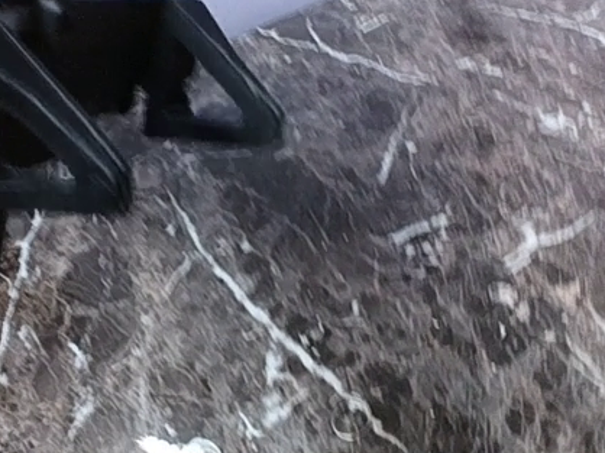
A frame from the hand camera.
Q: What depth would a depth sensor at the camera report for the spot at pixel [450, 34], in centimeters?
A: approx. 46 centimeters
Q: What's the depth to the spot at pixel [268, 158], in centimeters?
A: approx. 39 centimeters
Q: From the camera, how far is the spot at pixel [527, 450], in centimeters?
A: approx. 19 centimeters
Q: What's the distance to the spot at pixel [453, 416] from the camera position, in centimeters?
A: approx. 21 centimeters
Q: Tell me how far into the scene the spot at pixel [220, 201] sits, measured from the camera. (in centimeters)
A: approx. 37 centimeters
